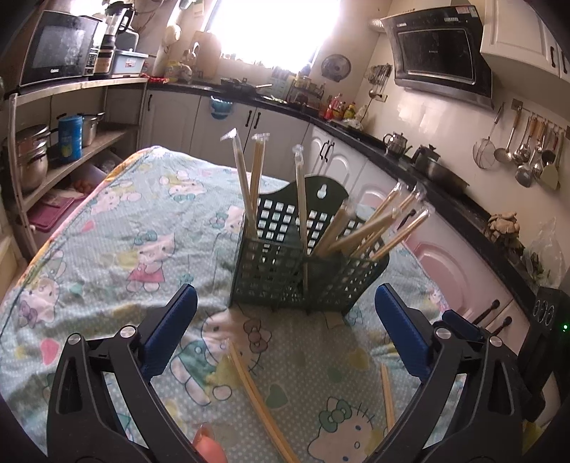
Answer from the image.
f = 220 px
Q1. Estimate the camera's range to the dark-green perforated plastic utensil basket at x=285, y=271. Use centimetres.
A1. ~23.4 centimetres.

Q2. Along the optical axis, what's the offset from the pale-green cartoon-print cloth at x=118, y=249 to the spot at pixel x=306, y=96, in centimetres?
A2. ~151.8 centimetres.

Q3. From the viewpoint of this shot, is the spot at pixel x=290, y=373 under 30 centimetres away?
A3. Yes.

Q4. Tell me by how much the spot at pixel x=279, y=125 is farther from the camera than the spot at pixel x=188, y=377. Use centimetres.
A4. ~131.9 centimetres.

Q5. Quick one: the spot at pixel x=216, y=155 nearer the lens than the spot at pixel x=314, y=91?
A5. Yes.

Q6. Where along the depth axis is the spot at pixel x=244, y=188, counting from the camera, in centimetres?
A6. ~18.4 centimetres.

Q7. how far is it the dark-green perforated plastic utensil basket at x=285, y=271 to the pale-green cartoon-print cloth at x=118, y=249
Use centimetres.
A7. ~23.7 centimetres.

